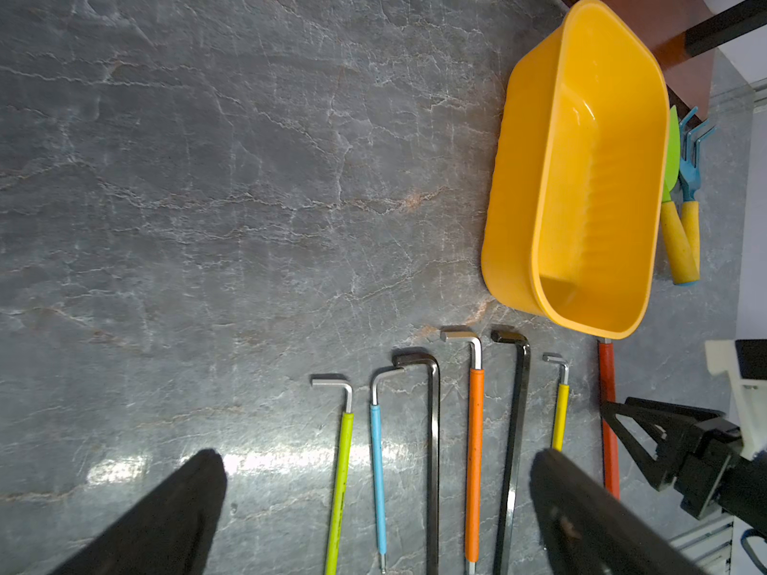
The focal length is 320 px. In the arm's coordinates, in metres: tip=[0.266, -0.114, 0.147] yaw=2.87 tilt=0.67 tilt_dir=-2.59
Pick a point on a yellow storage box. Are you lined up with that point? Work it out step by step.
Yellow storage box: at (584, 138)
Going straight down, the gripper lands at: (277, 367)
Gap right in the image ≈ 0.318 m
Gap up in the image ≈ 0.195 m
Image right, in the arm's axes = (cos(yaw), sin(yaw)) = (cos(2.87), sin(2.87)) = (-0.963, 0.268)
Image up, in the arm's axes = (-sin(yaw), cos(yaw)) = (-0.268, -0.963)
Move = gap right × image right + gap up × image up = 0.318 × (-0.963, 0.268) + 0.195 × (-0.268, -0.963) = (-0.358, -0.103) m
Target = tip + move = (0.266, -0.114) + (-0.358, -0.103) = (-0.092, -0.217) m
Length of the move = √((-0.358)² + (-0.103)²) = 0.373 m
Lined up (within 0.02 m)? 0.373 ≥ 0.02, so no
